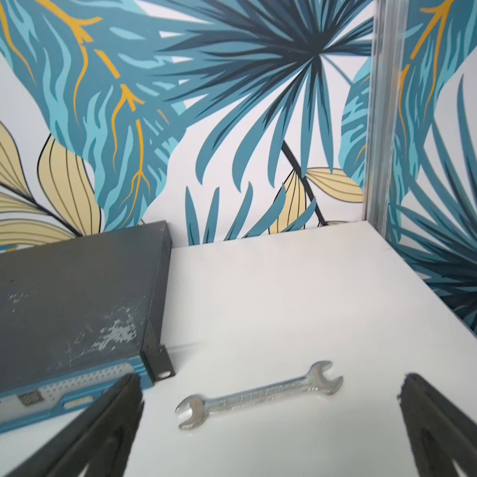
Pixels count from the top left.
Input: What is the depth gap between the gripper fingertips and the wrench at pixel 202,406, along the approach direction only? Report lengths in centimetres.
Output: 8.7 cm.
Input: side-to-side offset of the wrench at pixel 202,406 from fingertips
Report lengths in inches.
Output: Left: 2.4 in.
